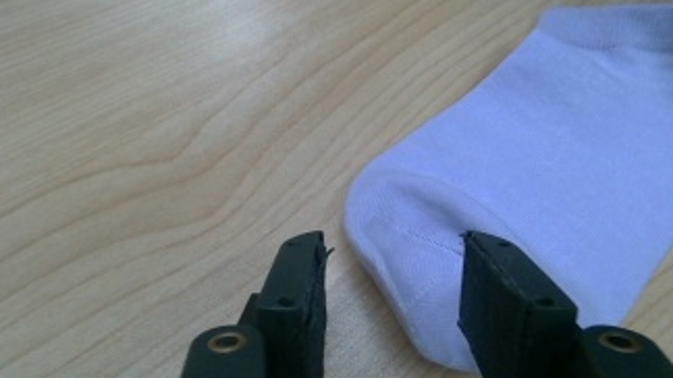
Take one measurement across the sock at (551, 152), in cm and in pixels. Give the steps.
True span ≈ 8.5 cm
Edge pixels: (486, 77), (653, 271)
Span in the image = sqrt((653 - 486)^2 + (271 - 77)^2) = 256 px
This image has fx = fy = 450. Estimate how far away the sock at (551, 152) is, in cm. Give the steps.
Depth = focal length * true span / span in the image = 450 * 8.5 / 256 = 14.9 cm
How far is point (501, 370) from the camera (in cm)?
7.9
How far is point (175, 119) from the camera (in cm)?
14.8
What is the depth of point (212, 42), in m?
0.167
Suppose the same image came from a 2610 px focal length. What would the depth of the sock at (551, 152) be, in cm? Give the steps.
Depth = focal length * true span / span in the image = 2610 * 8.5 / 256 = 86.7 cm
